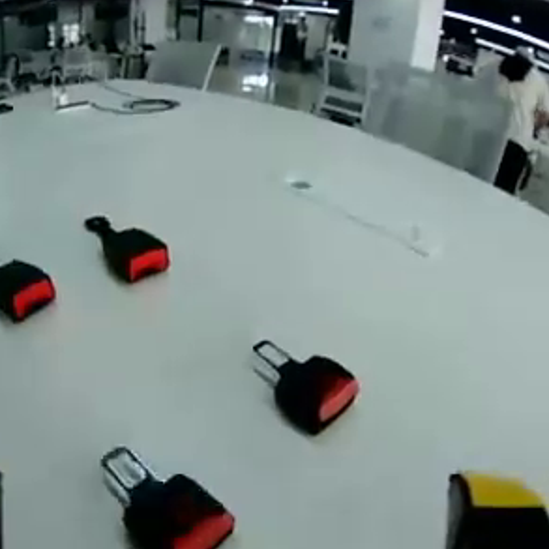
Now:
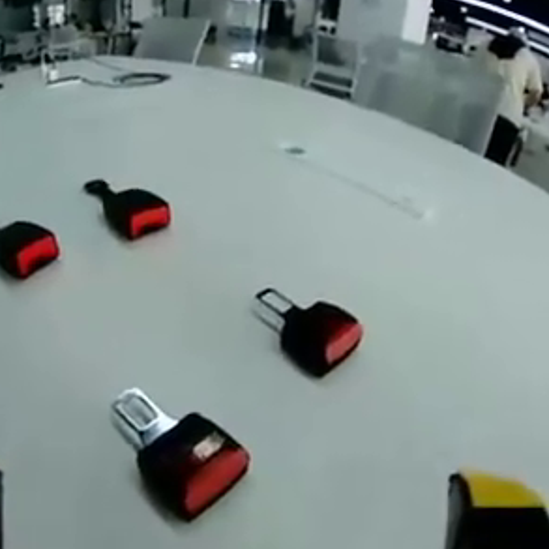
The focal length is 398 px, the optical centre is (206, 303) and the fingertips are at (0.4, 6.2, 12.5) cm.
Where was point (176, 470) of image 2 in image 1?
[162, 530]
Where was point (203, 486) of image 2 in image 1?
[187, 546]
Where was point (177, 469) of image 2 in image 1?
[162, 529]
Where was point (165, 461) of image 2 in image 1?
[151, 521]
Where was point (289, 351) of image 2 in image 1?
[283, 407]
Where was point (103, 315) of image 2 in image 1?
[98, 363]
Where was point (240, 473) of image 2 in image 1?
[225, 534]
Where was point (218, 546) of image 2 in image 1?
out of view
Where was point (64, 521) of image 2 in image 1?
out of view
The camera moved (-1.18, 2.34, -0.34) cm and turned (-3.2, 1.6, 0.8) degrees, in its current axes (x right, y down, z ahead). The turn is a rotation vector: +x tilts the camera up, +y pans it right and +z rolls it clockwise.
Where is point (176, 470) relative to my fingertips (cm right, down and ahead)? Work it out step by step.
Match in image 1: (162, 530)
Lens distortion: too large to triangulate
Depth by eye ≈ 19.4 cm
Right of the camera ≈ -1.5 cm
Down from the camera ≈ 8.7 cm
From the fingertips = (right, down, depth) - fingertips = (-1.5, 8.7, 19.4) - (0.4, 6.2, 12.5) = (-1.9, 2.5, 6.9) cm
Is that point where the fingertips would close? no
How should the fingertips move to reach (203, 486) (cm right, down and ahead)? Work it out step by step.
Match in image 1: (187, 546)
Lens distortion: too large to triangulate
Depth by eye ≈ 19.1 cm
Right of the camera ≈ -0.2 cm
Down from the camera ≈ 9.5 cm
From the fingertips = (right, down, depth) - fingertips = (-0.2, 9.5, 19.1) - (0.4, 6.2, 12.5) = (-0.6, 3.3, 6.6) cm
Is that point where the fingertips would close? no
